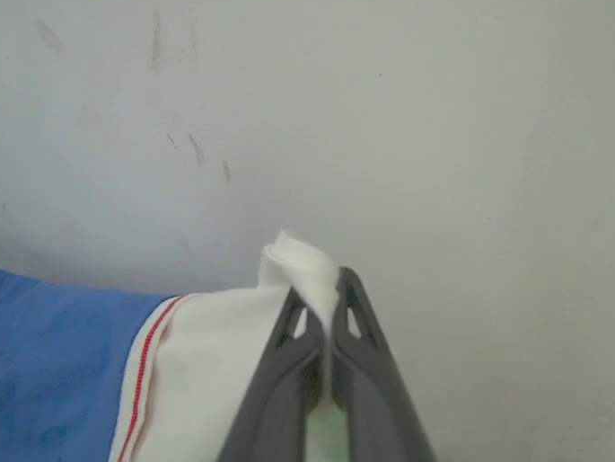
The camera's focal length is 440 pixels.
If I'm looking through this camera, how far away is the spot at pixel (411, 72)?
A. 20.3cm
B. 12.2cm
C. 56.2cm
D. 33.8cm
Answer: A
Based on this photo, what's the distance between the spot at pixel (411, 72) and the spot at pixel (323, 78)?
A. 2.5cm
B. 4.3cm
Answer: B
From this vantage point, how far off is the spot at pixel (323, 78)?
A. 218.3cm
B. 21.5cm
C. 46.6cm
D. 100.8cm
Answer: B
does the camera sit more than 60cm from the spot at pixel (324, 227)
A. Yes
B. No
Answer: B
